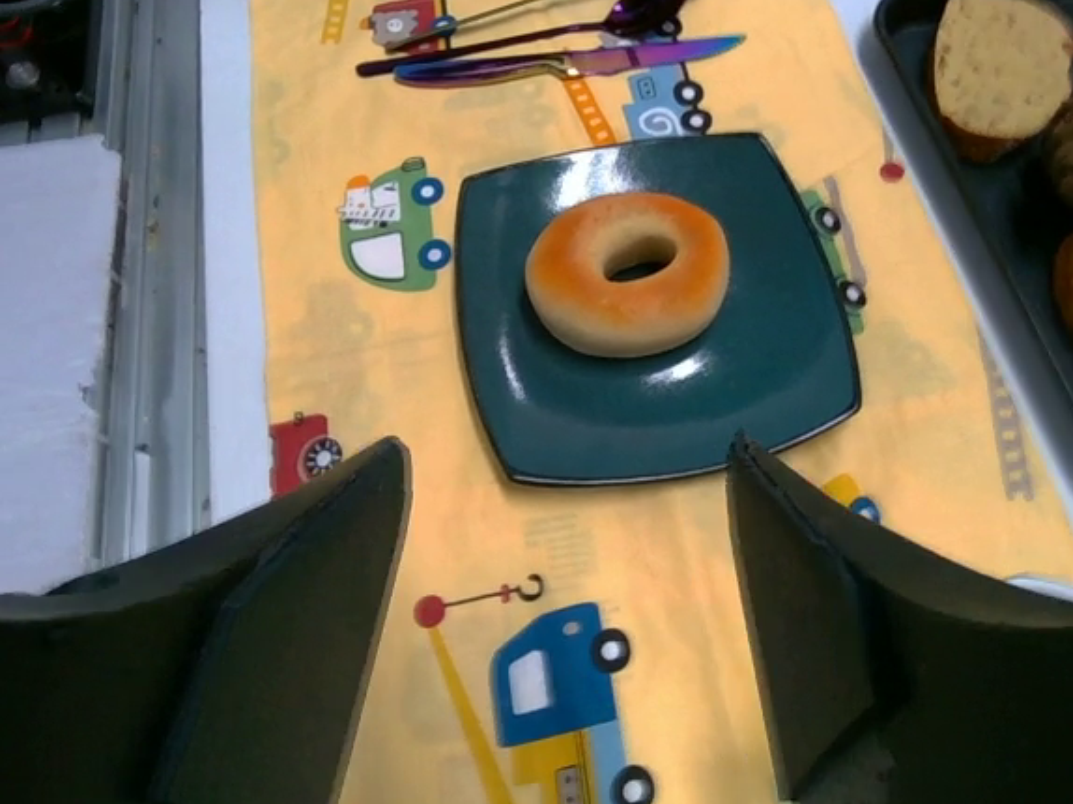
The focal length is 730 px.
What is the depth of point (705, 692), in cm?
30.8
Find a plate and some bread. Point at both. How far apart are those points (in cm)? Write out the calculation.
Plate: pixel (571, 419), depth ≈ 33.7 cm
Bread: pixel (1006, 47), depth ≈ 41.9 cm
Difference in the image plane ≈ 32.6 cm
Depth difference = 41.9 - 33.7 = 8.2 cm
Total distance = sqrt(difference in the image plane^2 + depth difference^2) = sqrt(32.6^2 + 8.2^2) = 33.6 cm
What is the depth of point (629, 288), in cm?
33.3
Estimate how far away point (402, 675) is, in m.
0.311
